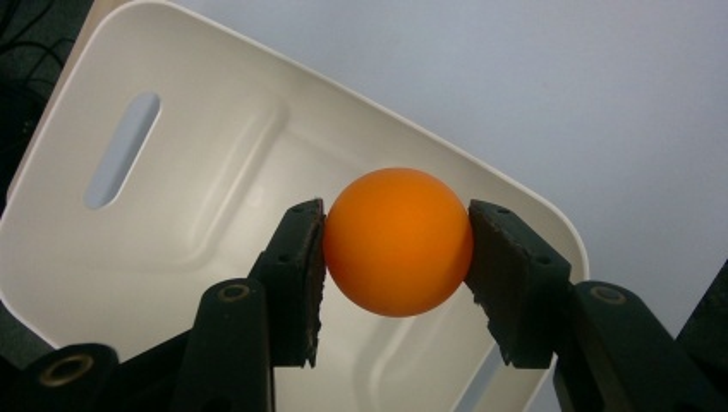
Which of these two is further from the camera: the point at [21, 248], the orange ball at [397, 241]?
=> point at [21, 248]
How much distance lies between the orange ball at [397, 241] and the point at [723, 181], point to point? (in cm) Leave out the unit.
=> 31.5
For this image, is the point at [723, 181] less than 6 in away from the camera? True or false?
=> false
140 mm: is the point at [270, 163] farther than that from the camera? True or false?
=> true
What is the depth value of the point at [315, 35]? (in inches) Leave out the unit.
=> 12.6
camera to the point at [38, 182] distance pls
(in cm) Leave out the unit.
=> 20.2
